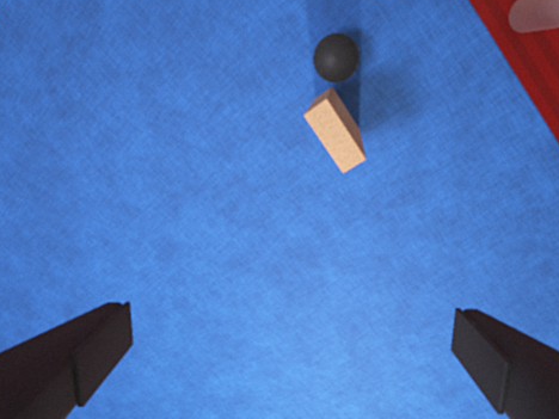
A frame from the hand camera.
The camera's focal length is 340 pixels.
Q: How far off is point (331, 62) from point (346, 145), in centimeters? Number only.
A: 12.7
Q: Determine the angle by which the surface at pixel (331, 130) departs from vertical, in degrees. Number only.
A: 90
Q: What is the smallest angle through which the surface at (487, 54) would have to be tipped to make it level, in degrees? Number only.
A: 0
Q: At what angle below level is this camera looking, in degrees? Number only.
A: 64
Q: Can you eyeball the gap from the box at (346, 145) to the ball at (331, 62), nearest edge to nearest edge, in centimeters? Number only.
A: 0.7
